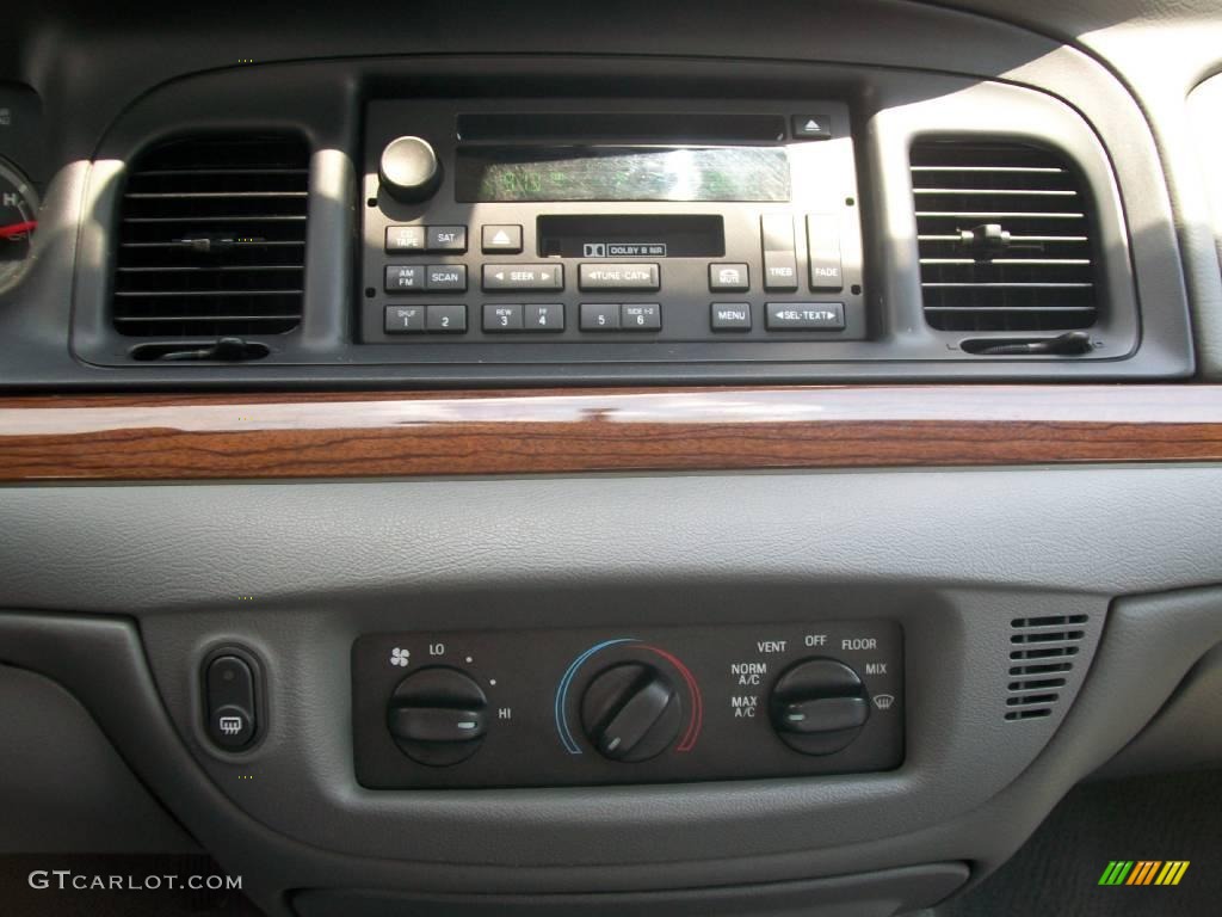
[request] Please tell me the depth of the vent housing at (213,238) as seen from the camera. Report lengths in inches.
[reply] Roughly 22.5 inches
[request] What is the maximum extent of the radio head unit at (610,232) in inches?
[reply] Roughly 7.4 inches
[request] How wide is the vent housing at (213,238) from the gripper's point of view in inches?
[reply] Roughly 3.1 inches
